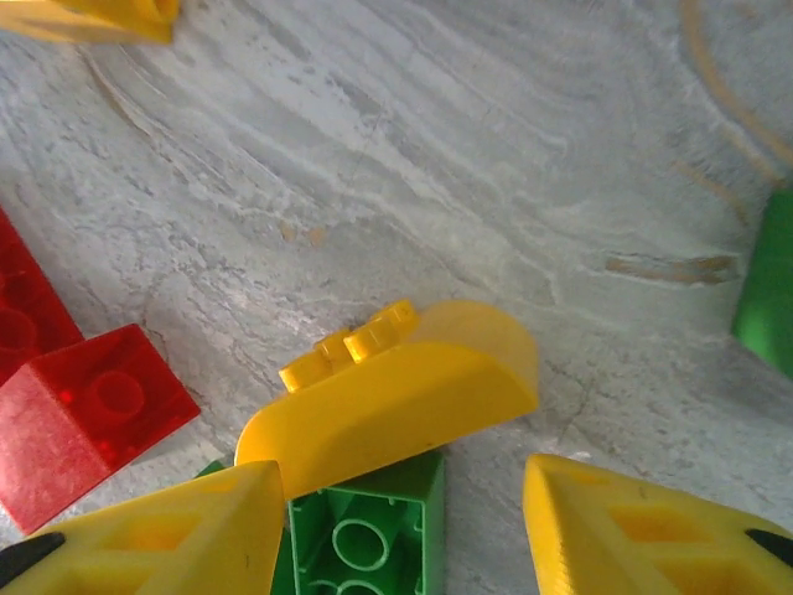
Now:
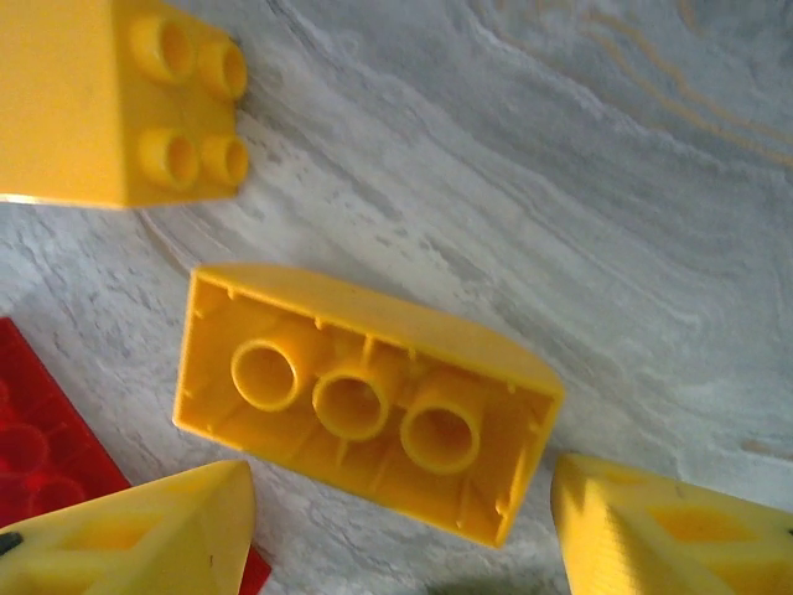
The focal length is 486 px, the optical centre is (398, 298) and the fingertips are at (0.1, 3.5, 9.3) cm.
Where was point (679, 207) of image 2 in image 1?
[545, 34]
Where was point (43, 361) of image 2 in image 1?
[6, 211]
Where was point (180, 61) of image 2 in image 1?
out of view
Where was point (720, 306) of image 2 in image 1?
[583, 128]
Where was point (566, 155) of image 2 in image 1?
out of view
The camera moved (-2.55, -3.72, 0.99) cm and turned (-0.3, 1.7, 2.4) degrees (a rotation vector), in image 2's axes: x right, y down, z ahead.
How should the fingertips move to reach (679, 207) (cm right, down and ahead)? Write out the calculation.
In image 1: (545, 34)
Lens distortion: small
Without the rotation = (545, 34) rotated by (0.3, -1.7, -2.4) degrees = (519, 27)
Shift in y = 27 − 207 = -180 px
Pixels from centre = 27 − 298 = -271 px
Depth = (focal length × move down − pixels from centre × move ahead) ÷ shift = (486 × (-3.72) − (-271) × 0.99) ÷ (-180) = (-1807.92 − (-268.29)) ÷ (-180) = -1539.63 ÷ (-180) = 8.6 cm
Right of the camera = (x − centre x) × depth ÷ focal length = (679 − 398) × 8.6 ÷ 486 = 5.0 cm
Down from the camera = (y − centre y) × depth ÷ focal length = (207 − 298) × 8.6 ÷ 486 = -1.6 cm
From the fingertips = (right, down, depth) − fingertips = (5.0, -1.6, 8.6) − (0.1, 3.5, 9.3) = (4.9, -5.1, -0.7) cm
Is that point where the fingertips would close? no
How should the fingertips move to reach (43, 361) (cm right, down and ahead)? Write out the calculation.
In image 1: (6, 211)
Lens distortion: small
Without the rotation = (6, 211) rotated by (0.3, -1.7, -2.4) degrees = (-22, 223)
Shift in y = 223 − 361 = -138 px
Pixels from centre = 223 − 298 = -75 px
Depth = (focal length × move down − pixels from centre × move ahead) ÷ shift = (486 × (-3.72) − (-75) × 0.99) ÷ (-138) = (-1807.92 − (-74.25)) ÷ (-138) = -1733.67 ÷ (-138) = 12.6 cm
Right of the camera = (x − centre x) × depth ÷ focal length = (43 − 398) × 12.6 ÷ 486 = -9.2 cm
Down from the camera = (y − centre y) × depth ÷ focal length = (361 − 298) × 12.6 ÷ 486 = 1.6 cm
From the fingertips = (right, down, depth) − fingertips = (-9.2, 1.6, 12.6) − (0.1, 3.5, 9.3) = (-9.3, -1.9, 3.3) cm
Is that point where the fingertips would close? no
